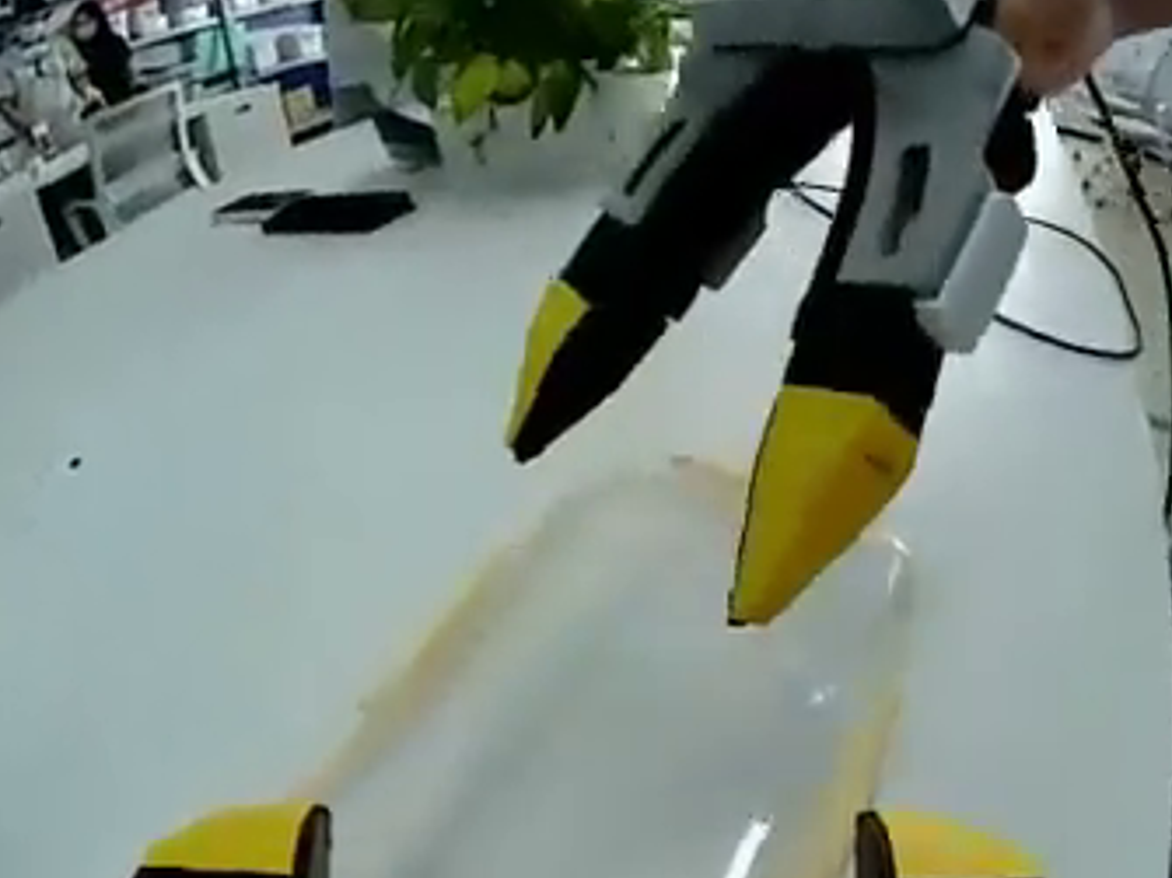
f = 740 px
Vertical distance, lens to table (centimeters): 21
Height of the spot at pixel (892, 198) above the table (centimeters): 17
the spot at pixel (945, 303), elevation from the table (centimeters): 16
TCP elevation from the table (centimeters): 10
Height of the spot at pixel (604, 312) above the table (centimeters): 13
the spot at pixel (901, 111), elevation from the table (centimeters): 19
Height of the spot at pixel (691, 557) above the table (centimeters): 0
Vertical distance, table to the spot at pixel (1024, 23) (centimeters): 21
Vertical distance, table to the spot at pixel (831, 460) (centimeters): 13
